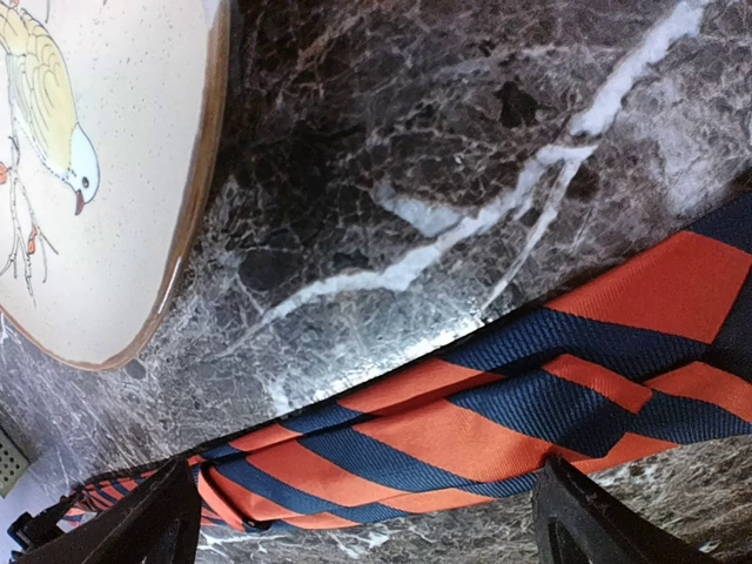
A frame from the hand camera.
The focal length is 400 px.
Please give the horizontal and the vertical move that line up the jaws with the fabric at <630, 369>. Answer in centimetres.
right: 6.2 centimetres, up: 3.4 centimetres
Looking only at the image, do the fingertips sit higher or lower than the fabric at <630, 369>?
lower
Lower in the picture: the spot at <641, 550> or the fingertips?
the spot at <641, 550>
